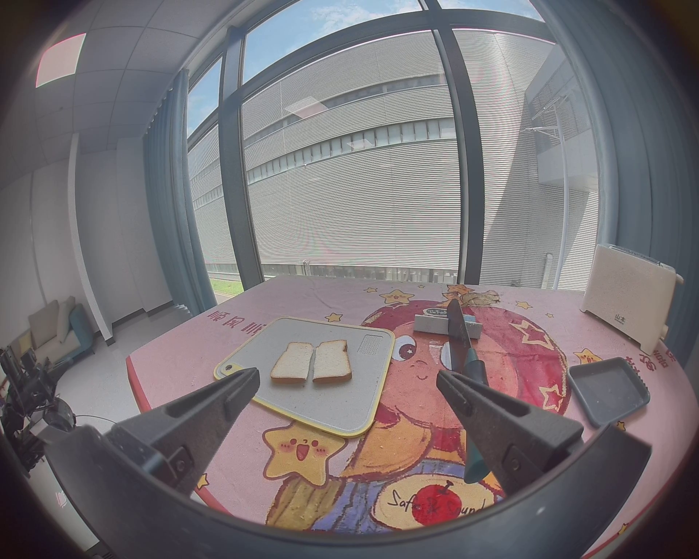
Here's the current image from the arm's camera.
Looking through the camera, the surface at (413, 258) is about 90.5 cm away.
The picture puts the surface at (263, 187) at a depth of 115.3 cm.
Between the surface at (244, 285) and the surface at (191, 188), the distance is 120.0 cm.
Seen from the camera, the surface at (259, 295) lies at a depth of 55.3 cm.
